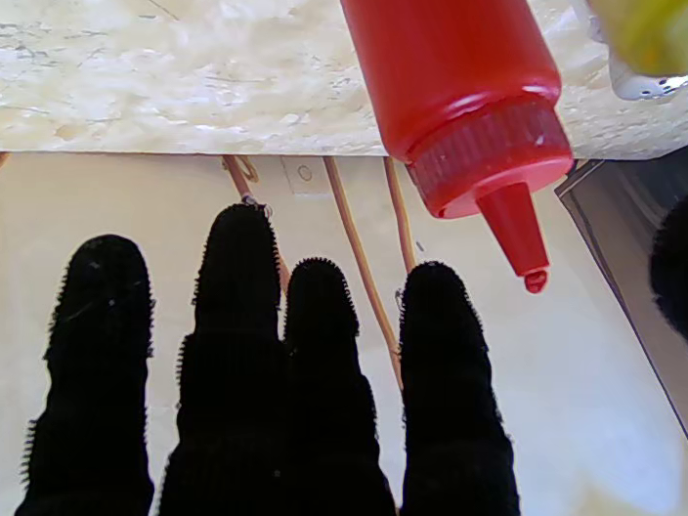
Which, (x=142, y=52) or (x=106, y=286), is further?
(x=142, y=52)

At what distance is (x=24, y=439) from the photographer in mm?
269

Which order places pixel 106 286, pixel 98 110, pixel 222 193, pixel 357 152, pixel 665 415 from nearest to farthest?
pixel 106 286 < pixel 98 110 < pixel 222 193 < pixel 357 152 < pixel 665 415

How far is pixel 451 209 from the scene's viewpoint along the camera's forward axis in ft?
0.42

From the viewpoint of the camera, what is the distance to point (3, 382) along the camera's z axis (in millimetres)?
273

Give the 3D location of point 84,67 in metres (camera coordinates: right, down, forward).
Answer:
(-0.127, -0.094, 0.260)

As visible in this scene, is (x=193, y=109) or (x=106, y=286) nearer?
(x=106, y=286)

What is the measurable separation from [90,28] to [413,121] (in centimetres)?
18.2

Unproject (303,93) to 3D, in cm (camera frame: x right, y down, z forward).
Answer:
(-2.6, -10.7, 34.0)

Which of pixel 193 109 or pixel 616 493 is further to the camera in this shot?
pixel 616 493

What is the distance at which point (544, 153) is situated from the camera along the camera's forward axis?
0.12 m

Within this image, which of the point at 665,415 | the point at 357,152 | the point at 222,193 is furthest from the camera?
the point at 665,415

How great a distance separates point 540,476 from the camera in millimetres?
454

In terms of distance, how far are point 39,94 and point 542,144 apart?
259 mm

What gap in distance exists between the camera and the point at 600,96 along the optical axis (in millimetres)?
494

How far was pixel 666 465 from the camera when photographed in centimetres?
51.1

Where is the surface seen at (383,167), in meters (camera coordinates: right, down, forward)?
(0.038, -0.088, 0.510)

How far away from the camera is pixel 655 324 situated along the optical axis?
58.3 cm

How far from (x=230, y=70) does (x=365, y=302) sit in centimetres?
22.1

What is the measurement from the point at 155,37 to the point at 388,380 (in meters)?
0.30

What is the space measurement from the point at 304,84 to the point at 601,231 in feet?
1.45

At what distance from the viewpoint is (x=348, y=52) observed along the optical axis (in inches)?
11.99

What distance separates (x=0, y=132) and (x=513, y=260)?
0.975 feet
